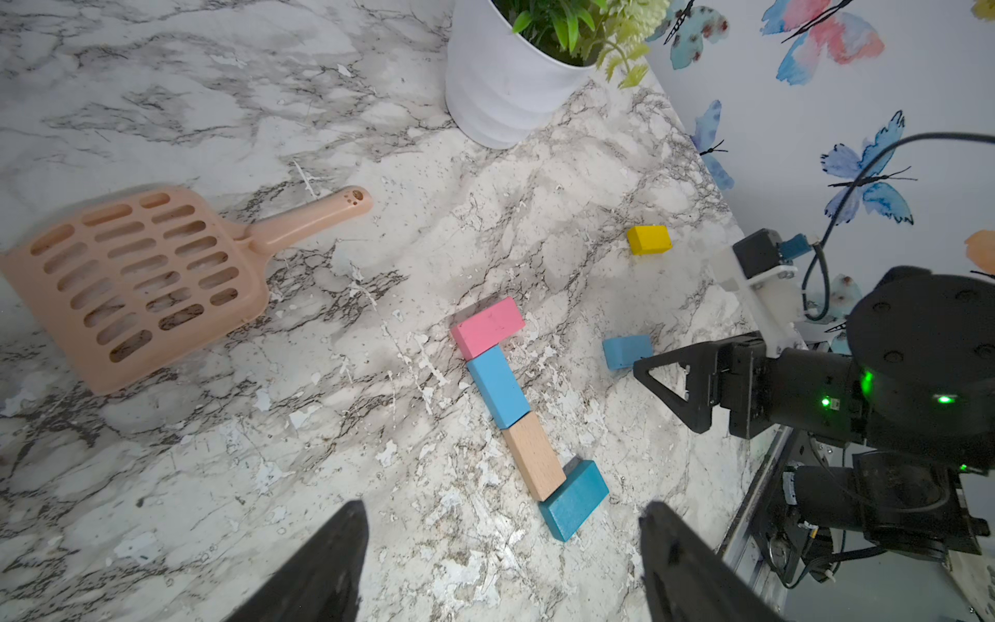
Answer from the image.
| lateral correction for the tan slotted scoop @ [140, 280] | left |
| forward distance from the fingertips along the tool axis to the tan slotted scoop @ [140, 280] | 4.6 inches |
